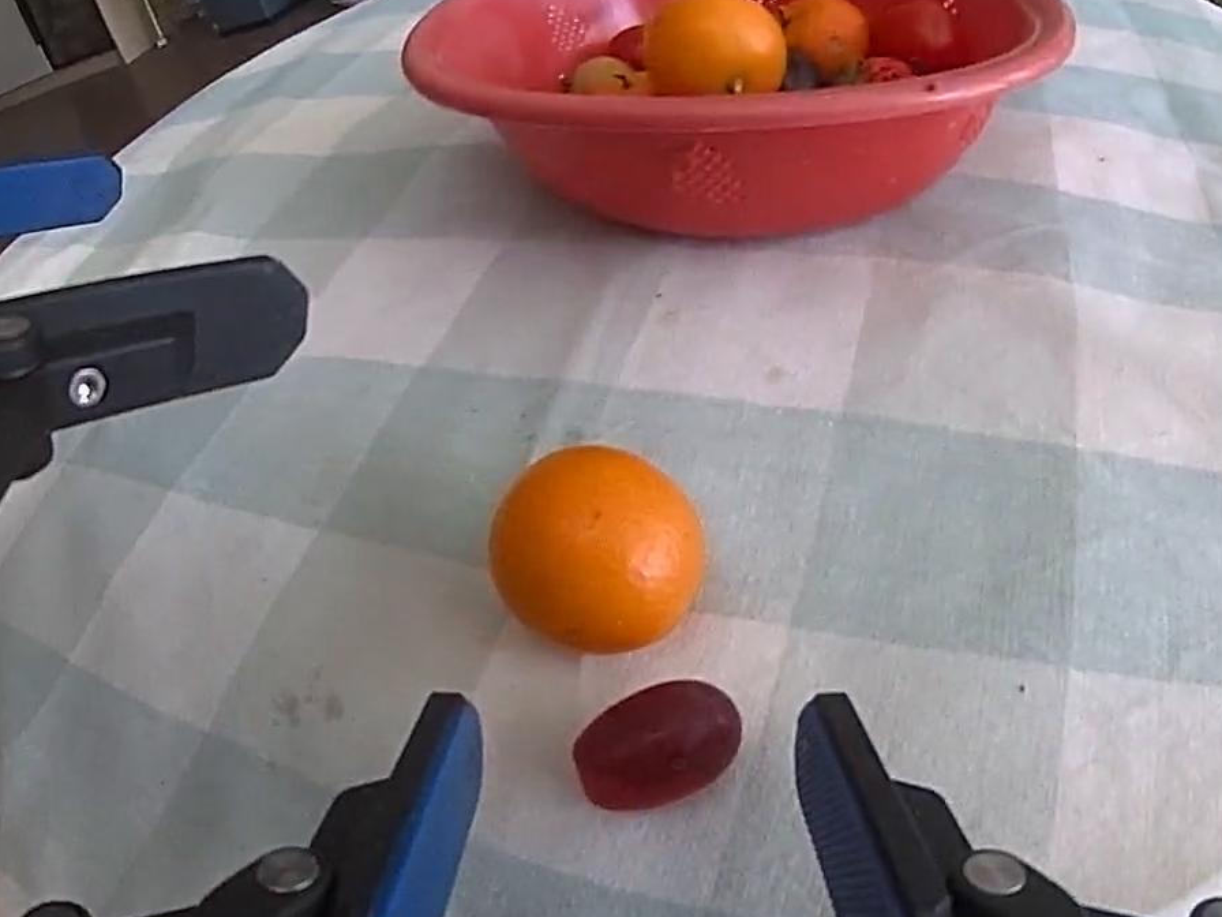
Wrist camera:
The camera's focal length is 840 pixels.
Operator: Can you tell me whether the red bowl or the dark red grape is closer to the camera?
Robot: the dark red grape
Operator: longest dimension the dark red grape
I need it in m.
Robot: 0.027 metres
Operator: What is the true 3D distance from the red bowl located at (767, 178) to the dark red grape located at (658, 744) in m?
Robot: 0.130 metres
